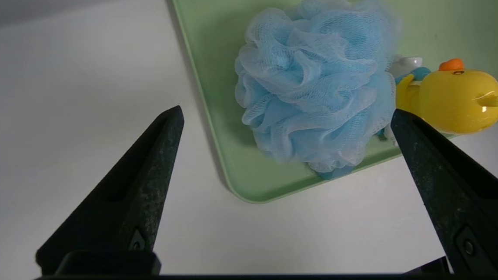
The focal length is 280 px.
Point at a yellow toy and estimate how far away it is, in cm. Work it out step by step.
Location: (455, 98)
Edge pixels: (409, 74), (497, 119)
Size in the image = √((497 - 409)² + (119 - 74)²) = 99 px
Actual size ≈ 7.8 cm
Depth = focal length · actual size / size in the image = 280 · 7.8 / 99 = 22.1 cm
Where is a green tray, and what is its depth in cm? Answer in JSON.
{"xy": [457, 4], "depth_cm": 32.0}
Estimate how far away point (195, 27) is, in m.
0.268
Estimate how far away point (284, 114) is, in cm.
19.9
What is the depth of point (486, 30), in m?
0.329
